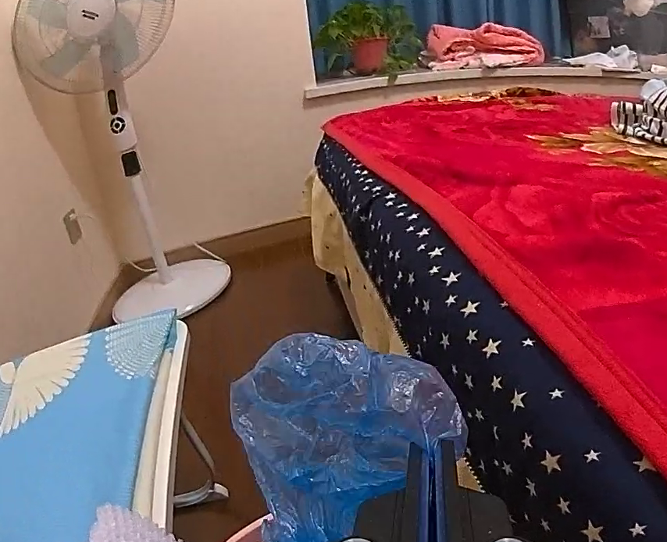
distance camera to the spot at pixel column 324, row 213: 0.829 metres.
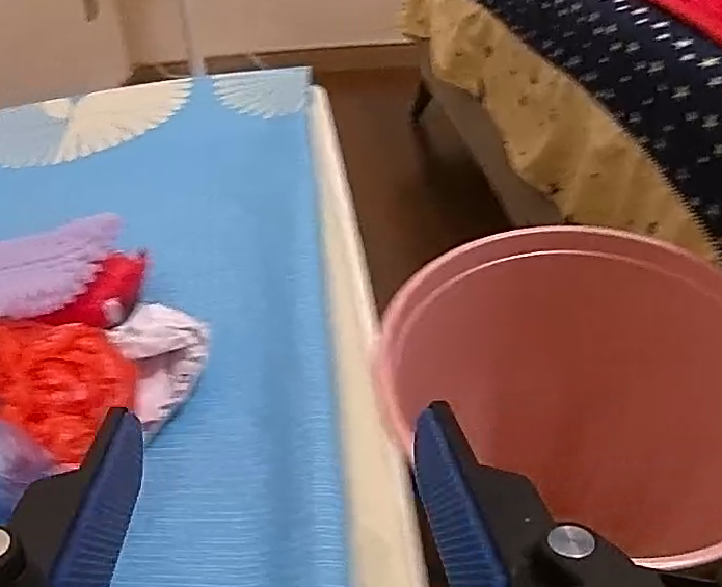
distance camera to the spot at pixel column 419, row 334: 0.370 metres.
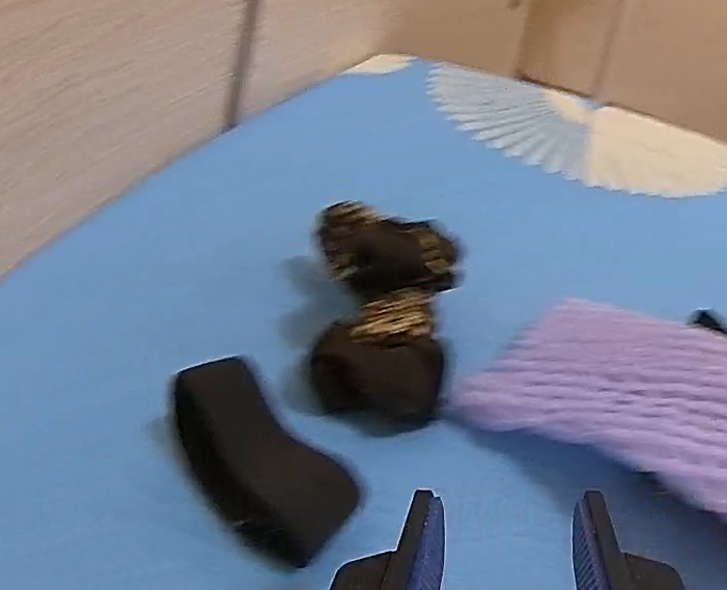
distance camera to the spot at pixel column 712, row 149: 0.472 metres.
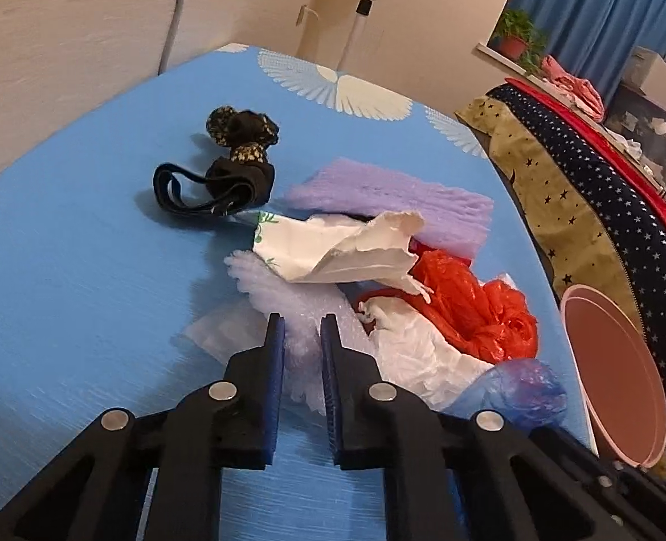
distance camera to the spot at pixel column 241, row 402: 0.076 metres.
